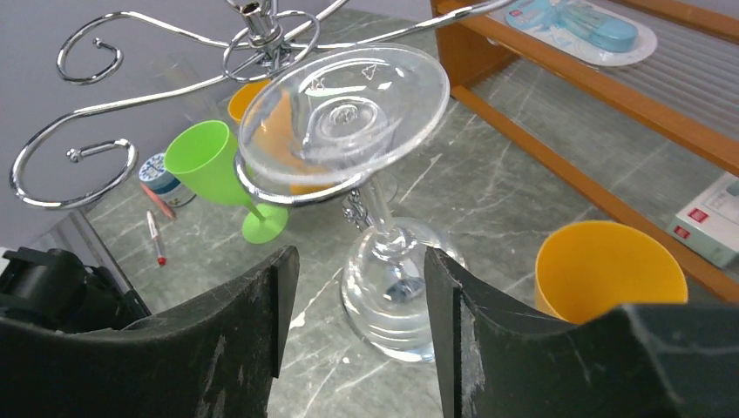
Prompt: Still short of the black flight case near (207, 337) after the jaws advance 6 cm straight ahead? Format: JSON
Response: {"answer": null}

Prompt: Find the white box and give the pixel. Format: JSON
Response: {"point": [709, 219]}

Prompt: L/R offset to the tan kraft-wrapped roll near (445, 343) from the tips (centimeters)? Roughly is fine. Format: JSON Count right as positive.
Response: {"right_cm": null}

